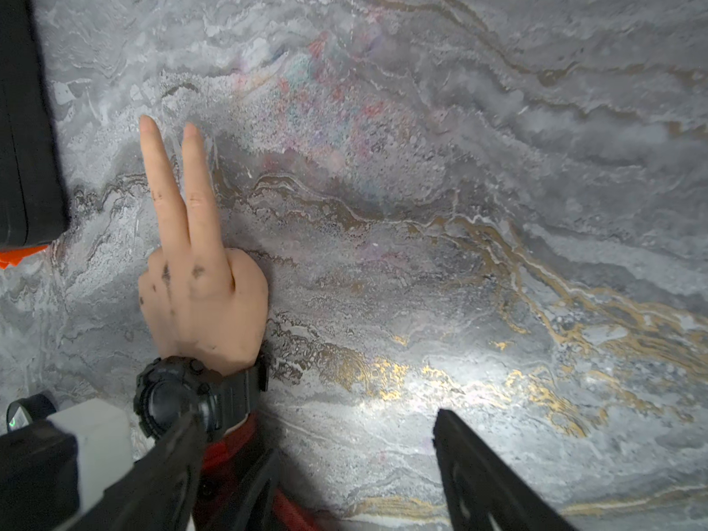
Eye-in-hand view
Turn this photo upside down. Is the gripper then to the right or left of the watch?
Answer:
left
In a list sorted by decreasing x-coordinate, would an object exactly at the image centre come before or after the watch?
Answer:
before
